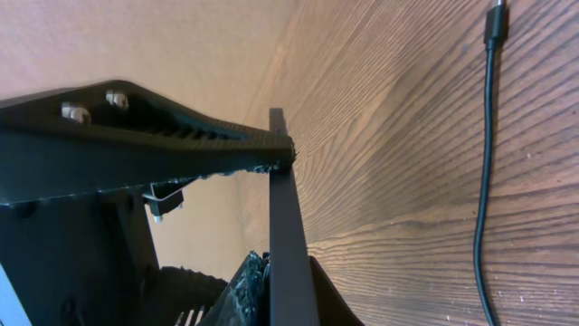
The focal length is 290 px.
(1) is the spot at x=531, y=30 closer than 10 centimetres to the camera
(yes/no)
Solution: No
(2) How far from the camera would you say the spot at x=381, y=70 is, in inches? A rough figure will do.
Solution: 12 inches.
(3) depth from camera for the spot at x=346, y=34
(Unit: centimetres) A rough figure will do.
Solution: The depth is 35 centimetres.
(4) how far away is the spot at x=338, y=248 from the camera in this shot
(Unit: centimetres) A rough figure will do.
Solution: Estimated at 38 centimetres.
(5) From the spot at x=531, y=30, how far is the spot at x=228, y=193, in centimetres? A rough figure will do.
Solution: It comes to 87 centimetres.
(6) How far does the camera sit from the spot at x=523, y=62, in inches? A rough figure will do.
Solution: Somewhere near 7 inches.
